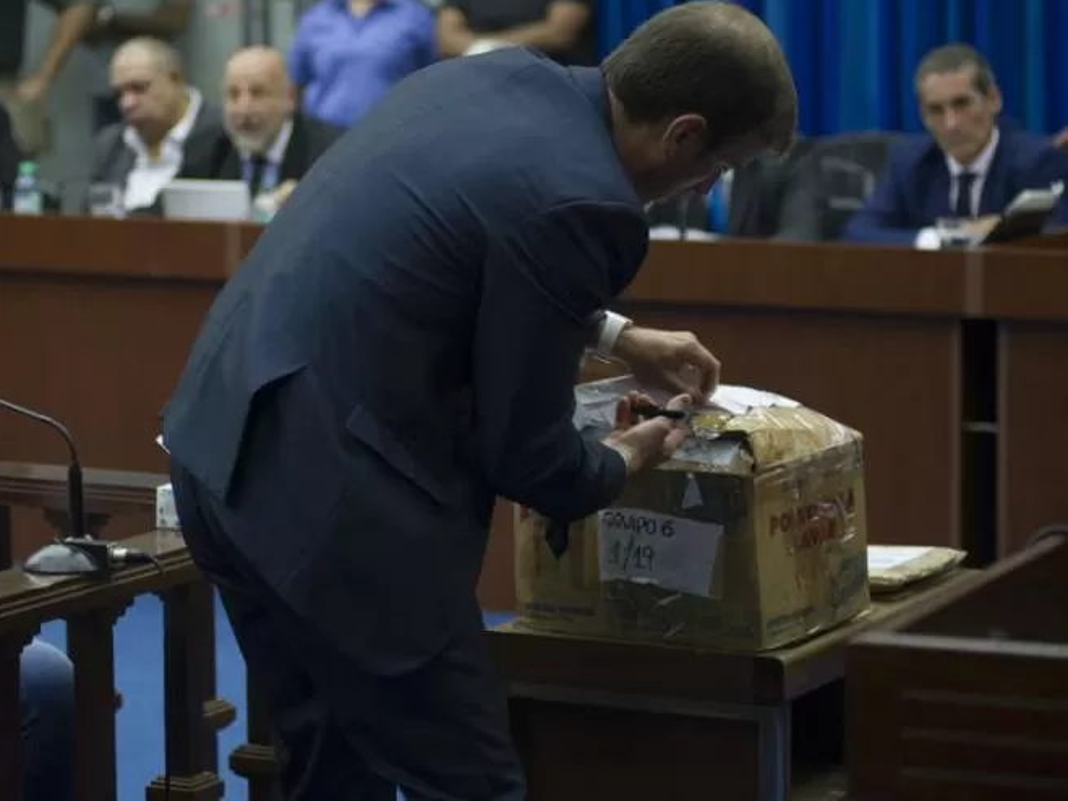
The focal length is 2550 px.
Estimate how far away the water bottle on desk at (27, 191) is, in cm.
588.7
